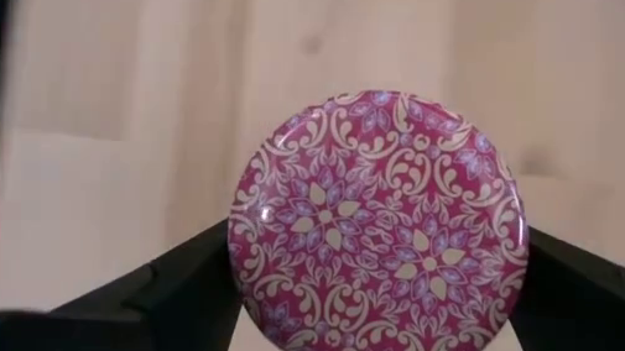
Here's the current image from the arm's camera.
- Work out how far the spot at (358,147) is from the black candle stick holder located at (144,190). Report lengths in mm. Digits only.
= not in the image
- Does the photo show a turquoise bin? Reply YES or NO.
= NO
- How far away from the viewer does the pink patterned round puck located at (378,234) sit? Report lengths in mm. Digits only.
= 78
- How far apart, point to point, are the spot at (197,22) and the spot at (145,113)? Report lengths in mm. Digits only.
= 44
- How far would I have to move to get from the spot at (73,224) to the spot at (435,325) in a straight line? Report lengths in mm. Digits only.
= 153
